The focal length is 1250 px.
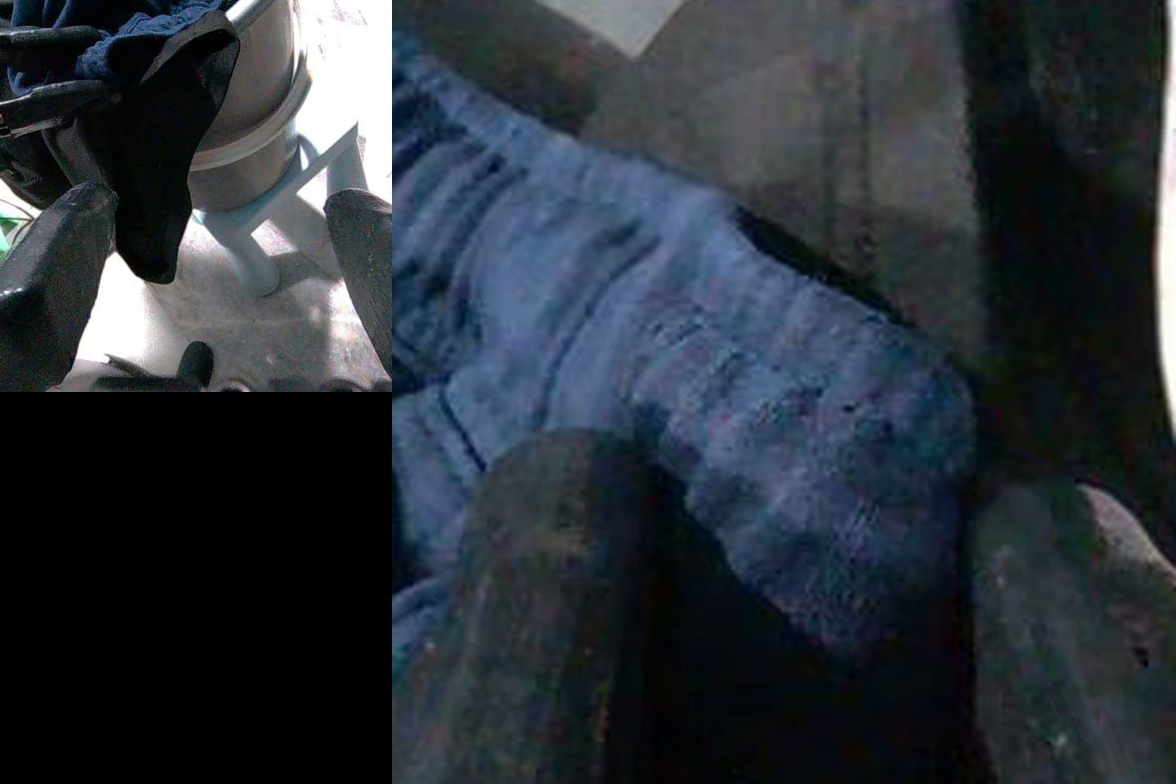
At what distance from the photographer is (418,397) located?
0.140 m

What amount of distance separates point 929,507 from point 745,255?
0.030 m

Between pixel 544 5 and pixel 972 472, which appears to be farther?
pixel 544 5

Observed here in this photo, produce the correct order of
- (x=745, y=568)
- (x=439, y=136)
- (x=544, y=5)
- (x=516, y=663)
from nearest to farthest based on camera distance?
(x=516, y=663)
(x=745, y=568)
(x=439, y=136)
(x=544, y=5)

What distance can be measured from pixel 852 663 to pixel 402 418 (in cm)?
7.3

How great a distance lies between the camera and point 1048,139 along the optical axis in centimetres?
12.4

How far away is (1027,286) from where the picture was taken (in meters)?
0.114

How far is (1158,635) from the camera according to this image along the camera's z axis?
2.78 inches

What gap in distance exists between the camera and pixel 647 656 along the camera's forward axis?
0.269 ft

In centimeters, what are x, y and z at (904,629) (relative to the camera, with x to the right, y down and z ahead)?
(0.8, 1.7, 8.6)

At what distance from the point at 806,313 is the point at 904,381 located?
0.010 m

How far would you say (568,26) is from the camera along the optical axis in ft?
0.804

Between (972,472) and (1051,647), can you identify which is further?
(972,472)

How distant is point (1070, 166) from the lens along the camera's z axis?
12.7 cm

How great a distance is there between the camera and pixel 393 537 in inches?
5.10

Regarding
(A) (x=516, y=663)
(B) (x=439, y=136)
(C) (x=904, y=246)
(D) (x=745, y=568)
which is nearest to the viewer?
(A) (x=516, y=663)

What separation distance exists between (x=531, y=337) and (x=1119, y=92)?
0.214 feet

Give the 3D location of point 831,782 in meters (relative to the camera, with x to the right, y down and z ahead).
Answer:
(0.003, 0.028, 0.087)

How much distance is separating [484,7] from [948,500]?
7.91 inches

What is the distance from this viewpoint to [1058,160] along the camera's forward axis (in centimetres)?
12.5

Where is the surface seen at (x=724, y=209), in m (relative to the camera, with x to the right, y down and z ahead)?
(-0.006, -0.017, 0.116)

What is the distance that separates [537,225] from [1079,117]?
0.058 metres

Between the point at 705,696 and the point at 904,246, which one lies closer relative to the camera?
the point at 705,696
